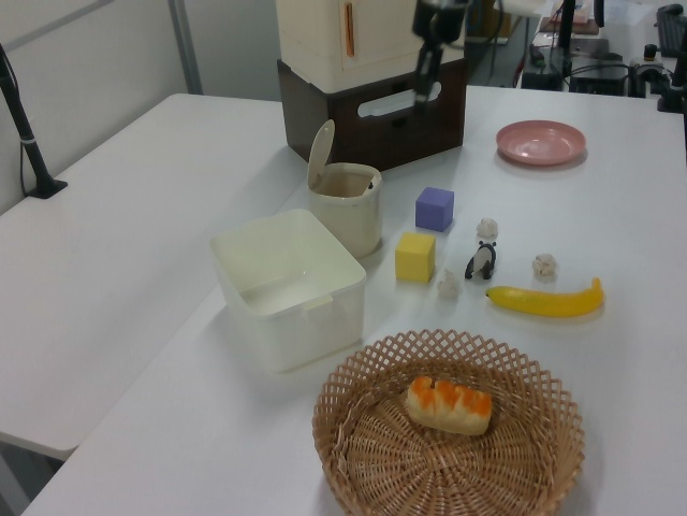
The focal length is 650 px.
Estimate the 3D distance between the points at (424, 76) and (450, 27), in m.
0.08
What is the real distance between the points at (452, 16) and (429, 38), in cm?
4.4
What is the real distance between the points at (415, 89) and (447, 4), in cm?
13.4
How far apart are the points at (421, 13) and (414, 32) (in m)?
0.03
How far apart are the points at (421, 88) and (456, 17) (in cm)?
11.8
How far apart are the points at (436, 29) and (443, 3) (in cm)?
4.0
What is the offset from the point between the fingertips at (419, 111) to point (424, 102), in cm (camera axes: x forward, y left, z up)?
-1.9, -0.7, 1.0
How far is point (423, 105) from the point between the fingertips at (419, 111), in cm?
2.3
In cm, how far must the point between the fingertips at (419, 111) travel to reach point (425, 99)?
2.7
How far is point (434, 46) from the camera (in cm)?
97.6
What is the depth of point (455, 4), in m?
0.93
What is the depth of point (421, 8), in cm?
95.9
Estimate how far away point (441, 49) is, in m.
1.02
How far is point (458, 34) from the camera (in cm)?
98.2
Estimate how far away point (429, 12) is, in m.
0.95
